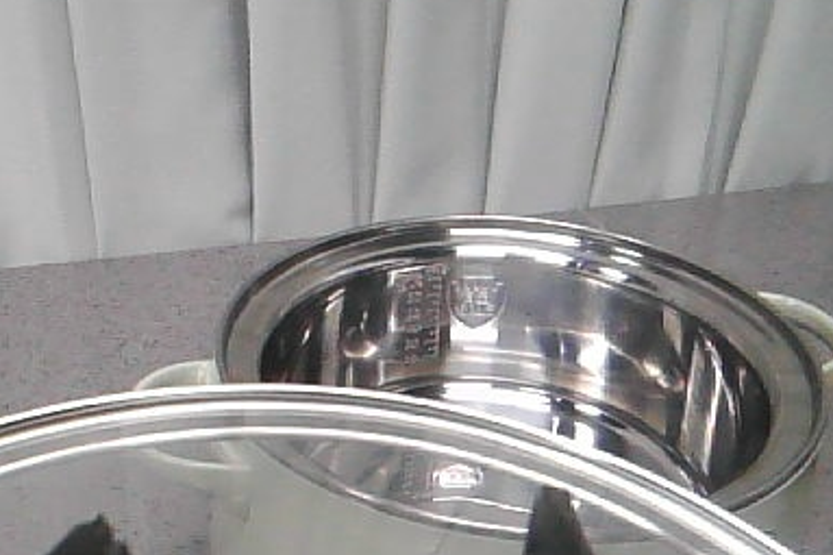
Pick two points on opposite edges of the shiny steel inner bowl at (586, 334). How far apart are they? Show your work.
Physical size: about 23.1 cm
Opposite edges: (270, 270), (822, 409)
Size in pixels = sqrt((822 - 270)^2 + (409 - 270)^2) = 569 px
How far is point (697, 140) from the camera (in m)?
0.88
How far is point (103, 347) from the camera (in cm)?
67.9
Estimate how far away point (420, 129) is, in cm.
80.1
